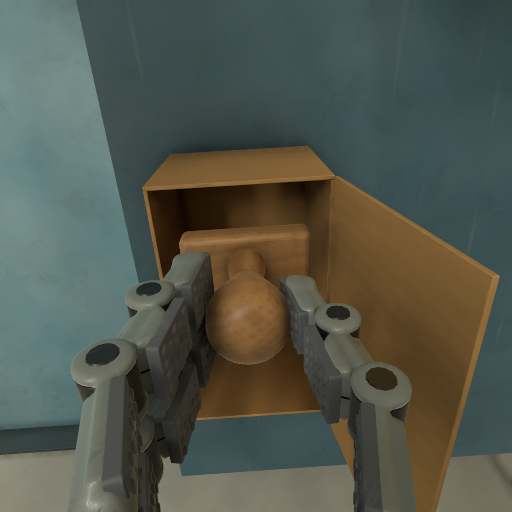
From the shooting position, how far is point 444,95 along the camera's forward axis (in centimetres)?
23.3

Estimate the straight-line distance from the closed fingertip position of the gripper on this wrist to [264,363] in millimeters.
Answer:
151

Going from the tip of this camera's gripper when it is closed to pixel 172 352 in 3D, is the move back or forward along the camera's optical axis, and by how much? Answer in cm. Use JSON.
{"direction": "back", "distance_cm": 4.3}

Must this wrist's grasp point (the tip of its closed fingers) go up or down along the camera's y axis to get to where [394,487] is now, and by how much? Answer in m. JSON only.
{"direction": "down", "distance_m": 0.024}

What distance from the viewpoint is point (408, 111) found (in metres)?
0.237

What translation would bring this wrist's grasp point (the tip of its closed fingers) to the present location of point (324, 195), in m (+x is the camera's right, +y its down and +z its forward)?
(0.038, -0.052, 0.047)

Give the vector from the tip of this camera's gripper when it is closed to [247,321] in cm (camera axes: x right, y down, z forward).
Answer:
(0.0, 0.1, -2.0)

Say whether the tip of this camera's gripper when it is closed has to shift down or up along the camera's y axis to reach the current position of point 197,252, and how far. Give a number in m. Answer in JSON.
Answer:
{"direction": "up", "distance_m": 0.022}

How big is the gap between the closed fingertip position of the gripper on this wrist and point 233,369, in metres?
0.149

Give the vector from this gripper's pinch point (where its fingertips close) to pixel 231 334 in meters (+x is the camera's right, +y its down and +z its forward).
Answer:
(-0.005, 0.006, -0.019)

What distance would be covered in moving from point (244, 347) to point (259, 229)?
0.230 ft

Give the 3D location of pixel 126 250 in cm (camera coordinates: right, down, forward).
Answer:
(-38.3, -1.6, 110.3)

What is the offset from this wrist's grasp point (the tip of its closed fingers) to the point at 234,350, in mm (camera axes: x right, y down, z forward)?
(-4, 12, -17)

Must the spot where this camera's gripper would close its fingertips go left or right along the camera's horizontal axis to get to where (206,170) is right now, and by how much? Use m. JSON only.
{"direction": "left", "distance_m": 0.023}

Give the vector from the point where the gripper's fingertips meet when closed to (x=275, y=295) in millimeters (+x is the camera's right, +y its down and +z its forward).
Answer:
(10, -7, -13)

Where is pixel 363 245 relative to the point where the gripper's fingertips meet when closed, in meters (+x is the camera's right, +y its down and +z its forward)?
(0.047, -0.025, 0.008)

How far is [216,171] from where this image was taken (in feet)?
0.632

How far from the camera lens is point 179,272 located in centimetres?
12.6
